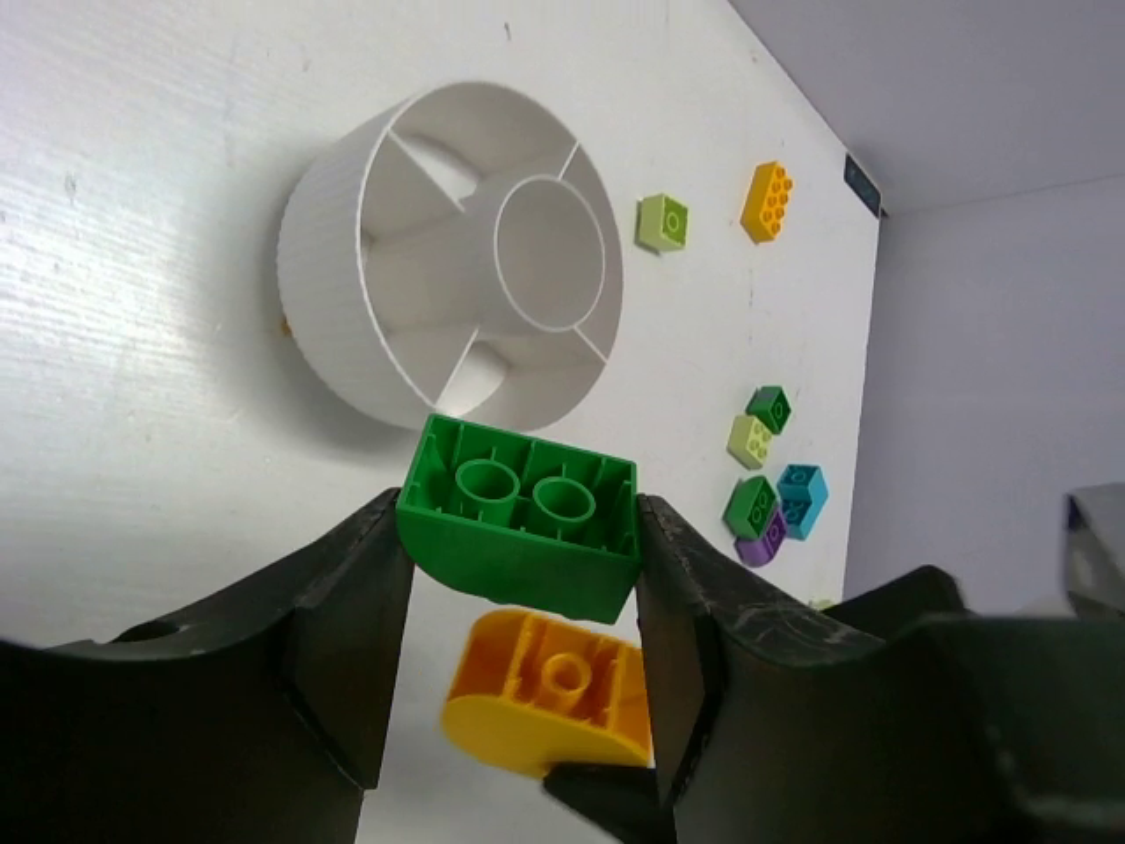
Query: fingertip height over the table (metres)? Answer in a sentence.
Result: The drop is 0.206 m.
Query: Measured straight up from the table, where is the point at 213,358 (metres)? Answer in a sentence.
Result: It's 0.000 m up.
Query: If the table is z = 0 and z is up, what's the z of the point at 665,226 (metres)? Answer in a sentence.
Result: Its height is 0.019 m.
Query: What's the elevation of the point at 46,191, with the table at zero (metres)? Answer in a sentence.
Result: It's 0.000 m up.
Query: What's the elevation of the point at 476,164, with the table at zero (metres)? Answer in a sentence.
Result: It's 0.030 m up.
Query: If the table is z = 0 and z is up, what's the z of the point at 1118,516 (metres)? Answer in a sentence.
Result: Its height is 0.297 m.
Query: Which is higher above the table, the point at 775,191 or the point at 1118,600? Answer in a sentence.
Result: The point at 1118,600 is higher.
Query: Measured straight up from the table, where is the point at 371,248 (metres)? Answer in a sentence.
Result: Its height is 0.029 m.
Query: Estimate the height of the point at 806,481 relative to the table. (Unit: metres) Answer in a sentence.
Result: It's 0.026 m up.
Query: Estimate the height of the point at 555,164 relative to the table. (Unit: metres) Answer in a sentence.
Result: It's 0.087 m up.
